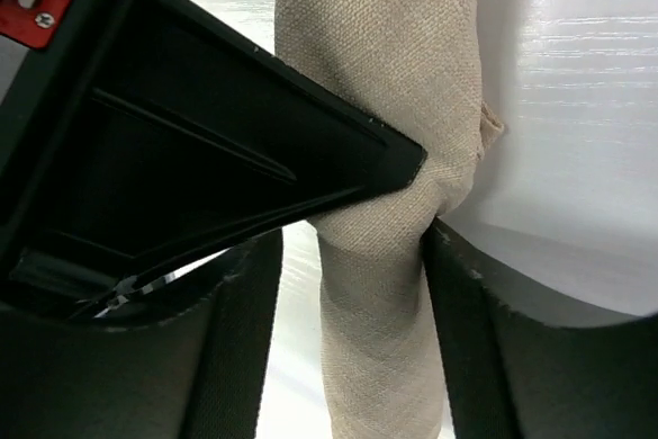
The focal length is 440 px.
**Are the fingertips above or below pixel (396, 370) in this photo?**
above

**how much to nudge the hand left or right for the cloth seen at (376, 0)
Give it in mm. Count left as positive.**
-7

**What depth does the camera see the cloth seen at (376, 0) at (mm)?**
107

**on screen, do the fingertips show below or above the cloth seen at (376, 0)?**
below

